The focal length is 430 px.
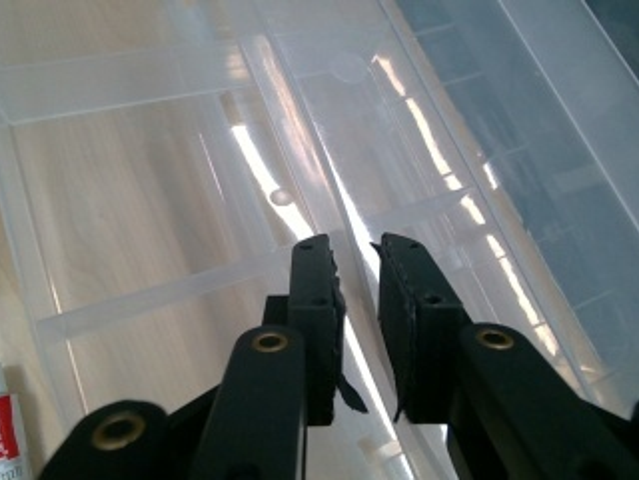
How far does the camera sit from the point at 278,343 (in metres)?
0.072

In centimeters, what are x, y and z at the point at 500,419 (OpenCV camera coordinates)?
(2.3, 2.3, 5.6)

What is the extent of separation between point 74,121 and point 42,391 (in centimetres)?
17.1

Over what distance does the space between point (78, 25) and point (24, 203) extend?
14.4cm

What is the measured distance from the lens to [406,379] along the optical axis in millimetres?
82

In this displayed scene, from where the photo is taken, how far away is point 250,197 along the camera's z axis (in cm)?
29.7

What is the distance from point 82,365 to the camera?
239 mm

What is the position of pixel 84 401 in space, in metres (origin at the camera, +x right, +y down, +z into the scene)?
(-0.127, 0.087, 0.232)

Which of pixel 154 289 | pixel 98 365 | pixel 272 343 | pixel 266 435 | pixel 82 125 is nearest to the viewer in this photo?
pixel 266 435

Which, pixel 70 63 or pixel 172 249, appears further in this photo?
pixel 70 63

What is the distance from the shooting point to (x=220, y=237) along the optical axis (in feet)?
0.934

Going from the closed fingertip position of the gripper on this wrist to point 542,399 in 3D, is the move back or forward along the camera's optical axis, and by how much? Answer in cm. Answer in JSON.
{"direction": "back", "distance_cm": 5.5}

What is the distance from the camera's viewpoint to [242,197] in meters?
0.297

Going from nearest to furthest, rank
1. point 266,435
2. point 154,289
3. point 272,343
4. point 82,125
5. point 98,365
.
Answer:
point 266,435
point 272,343
point 98,365
point 154,289
point 82,125

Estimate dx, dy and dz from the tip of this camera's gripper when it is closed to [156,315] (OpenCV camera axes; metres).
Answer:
(-0.106, 0.036, 0.147)

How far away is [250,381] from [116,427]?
0.73 inches

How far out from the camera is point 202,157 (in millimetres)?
300

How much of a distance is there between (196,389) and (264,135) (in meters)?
0.176

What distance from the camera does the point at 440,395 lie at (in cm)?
8.0

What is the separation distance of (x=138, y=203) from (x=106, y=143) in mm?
49

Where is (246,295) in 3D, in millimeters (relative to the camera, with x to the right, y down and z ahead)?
(-46, 35, 277)

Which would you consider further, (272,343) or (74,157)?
(74,157)

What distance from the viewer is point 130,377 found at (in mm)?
243

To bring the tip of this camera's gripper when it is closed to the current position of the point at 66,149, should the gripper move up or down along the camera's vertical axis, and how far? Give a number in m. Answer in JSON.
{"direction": "up", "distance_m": 0.068}

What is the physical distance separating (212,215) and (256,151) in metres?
0.057

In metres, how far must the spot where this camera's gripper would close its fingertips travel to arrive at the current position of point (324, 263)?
0.019

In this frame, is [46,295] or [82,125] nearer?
[46,295]
